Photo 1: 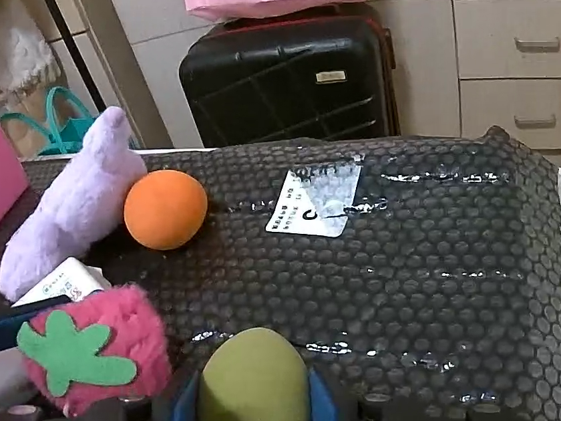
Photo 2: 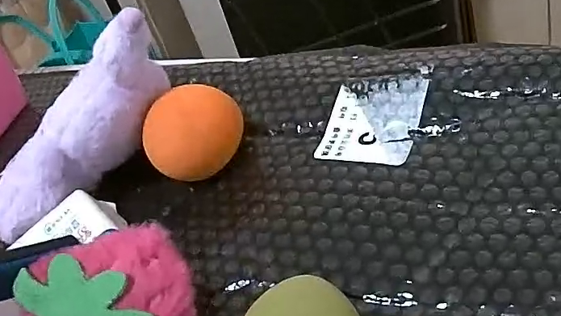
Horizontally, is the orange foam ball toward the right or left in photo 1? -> Left
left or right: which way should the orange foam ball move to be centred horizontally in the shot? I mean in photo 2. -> Right
